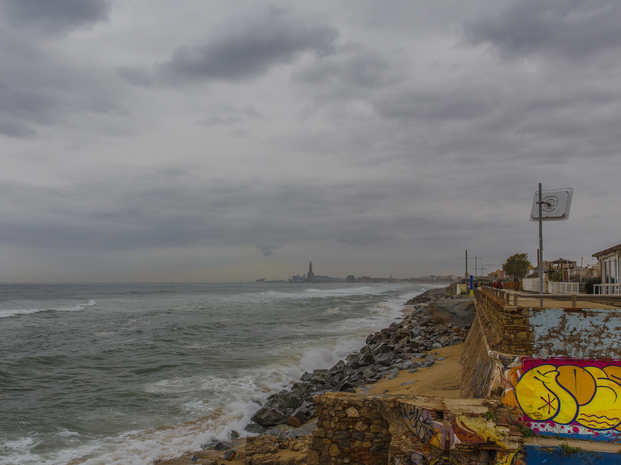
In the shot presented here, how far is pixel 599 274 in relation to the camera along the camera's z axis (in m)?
27.1

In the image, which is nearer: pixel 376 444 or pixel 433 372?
pixel 376 444

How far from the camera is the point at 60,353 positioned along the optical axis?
18665 mm

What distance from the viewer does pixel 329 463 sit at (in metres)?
6.70

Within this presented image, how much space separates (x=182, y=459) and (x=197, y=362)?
920 centimetres

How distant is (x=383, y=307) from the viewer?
1827 inches

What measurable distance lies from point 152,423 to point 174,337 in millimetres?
14366

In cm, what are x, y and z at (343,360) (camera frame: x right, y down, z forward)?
(135, 553, 1772)

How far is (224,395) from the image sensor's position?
1258cm

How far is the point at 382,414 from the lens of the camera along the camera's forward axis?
650 cm

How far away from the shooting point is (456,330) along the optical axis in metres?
21.9

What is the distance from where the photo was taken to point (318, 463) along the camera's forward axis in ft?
22.1

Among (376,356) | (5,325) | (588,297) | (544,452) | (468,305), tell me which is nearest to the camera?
(544,452)

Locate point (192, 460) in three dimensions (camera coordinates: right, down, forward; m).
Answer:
(-2.45, 4.74, 8.26)

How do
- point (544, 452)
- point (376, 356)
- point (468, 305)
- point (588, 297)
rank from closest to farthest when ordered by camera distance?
point (544, 452), point (588, 297), point (376, 356), point (468, 305)

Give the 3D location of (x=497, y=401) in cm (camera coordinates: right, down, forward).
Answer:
(280, 257, 645)

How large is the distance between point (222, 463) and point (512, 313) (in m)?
6.18

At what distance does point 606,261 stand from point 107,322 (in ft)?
110

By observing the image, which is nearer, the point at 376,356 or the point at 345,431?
the point at 345,431

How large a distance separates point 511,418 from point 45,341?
2417 centimetres

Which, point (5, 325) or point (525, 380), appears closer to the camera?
point (525, 380)

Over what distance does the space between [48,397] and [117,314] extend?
1106 inches

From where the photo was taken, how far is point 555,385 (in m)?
6.65
